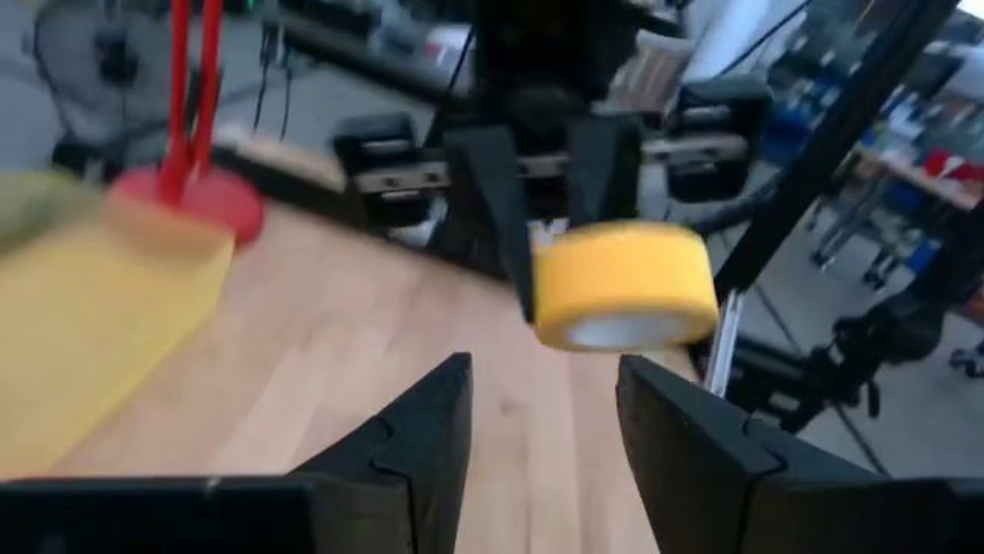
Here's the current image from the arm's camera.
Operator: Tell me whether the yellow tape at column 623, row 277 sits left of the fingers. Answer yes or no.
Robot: no
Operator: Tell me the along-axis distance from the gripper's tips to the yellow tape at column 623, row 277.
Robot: roughly 4.3 centimeters
